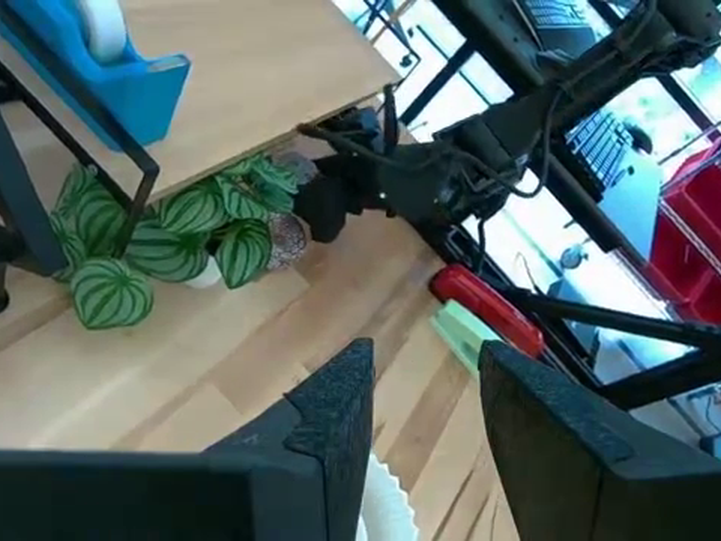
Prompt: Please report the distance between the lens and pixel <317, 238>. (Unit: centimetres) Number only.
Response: 51.6

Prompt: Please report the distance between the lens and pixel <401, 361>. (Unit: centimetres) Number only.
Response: 57.3

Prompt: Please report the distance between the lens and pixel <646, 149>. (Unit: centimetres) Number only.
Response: 142.1

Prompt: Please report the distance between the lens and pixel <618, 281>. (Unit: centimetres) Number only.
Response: 260.2

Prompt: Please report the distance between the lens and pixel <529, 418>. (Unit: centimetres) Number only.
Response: 7.2

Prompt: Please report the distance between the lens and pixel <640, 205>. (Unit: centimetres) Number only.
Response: 113.2

